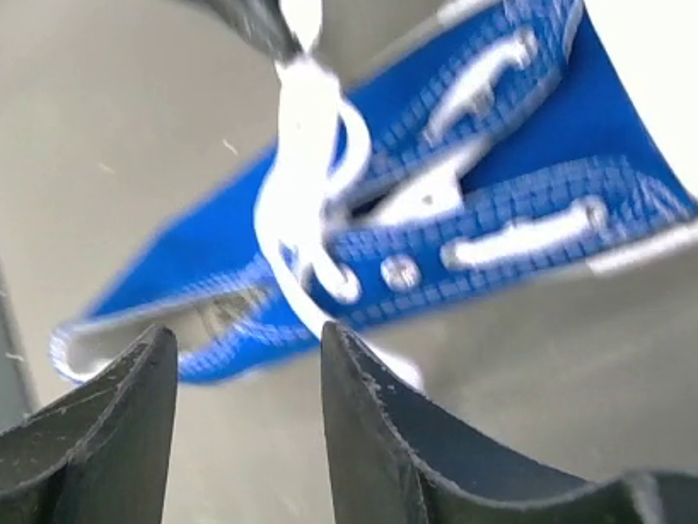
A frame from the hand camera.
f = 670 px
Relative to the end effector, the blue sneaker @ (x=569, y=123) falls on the right.
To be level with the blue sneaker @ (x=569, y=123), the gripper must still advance 5.7 cm.
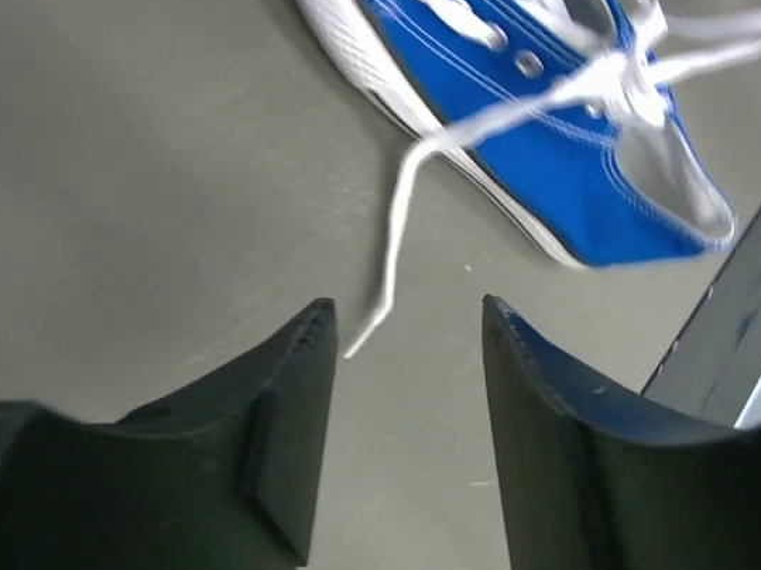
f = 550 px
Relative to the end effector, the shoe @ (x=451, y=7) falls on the right.
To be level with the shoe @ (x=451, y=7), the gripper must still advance 10.9 cm.
